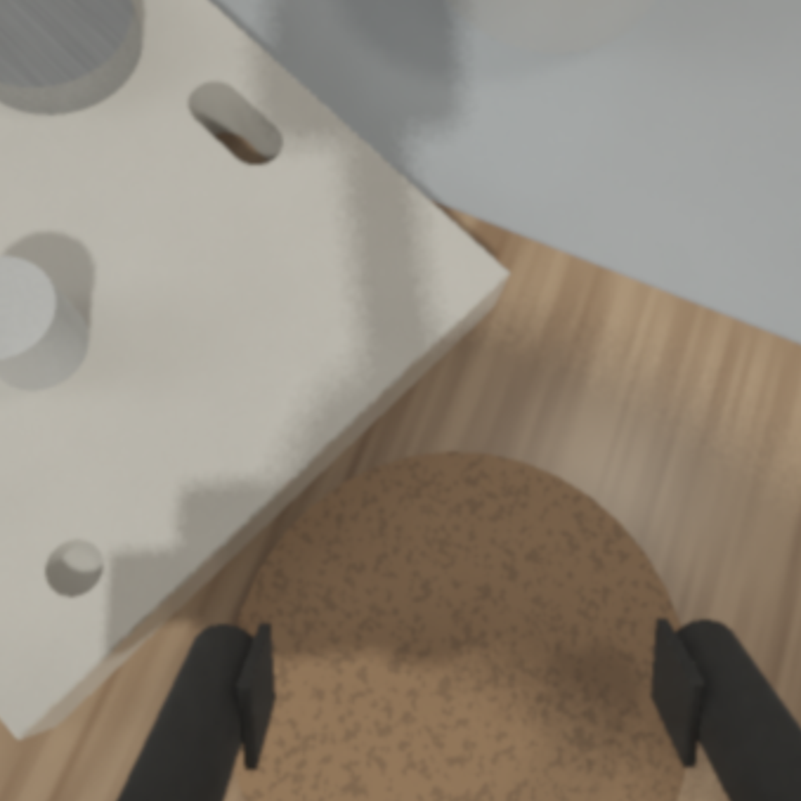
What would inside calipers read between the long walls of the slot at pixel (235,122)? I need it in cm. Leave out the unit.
1.2

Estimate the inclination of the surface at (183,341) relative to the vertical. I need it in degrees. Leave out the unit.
90

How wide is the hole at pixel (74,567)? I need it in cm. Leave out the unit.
1.0

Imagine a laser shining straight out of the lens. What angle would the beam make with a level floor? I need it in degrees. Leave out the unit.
74

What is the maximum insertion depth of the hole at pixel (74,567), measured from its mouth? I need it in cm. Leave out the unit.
0.7

